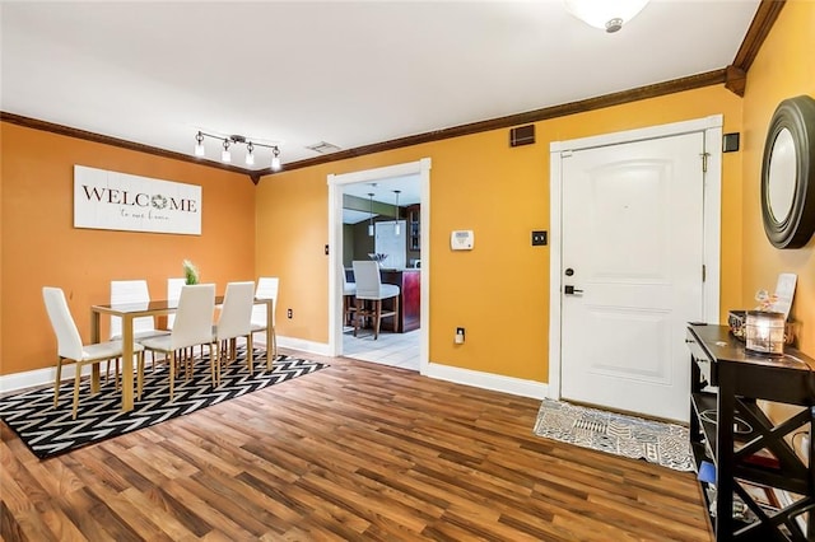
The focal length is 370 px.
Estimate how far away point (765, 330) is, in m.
1.45
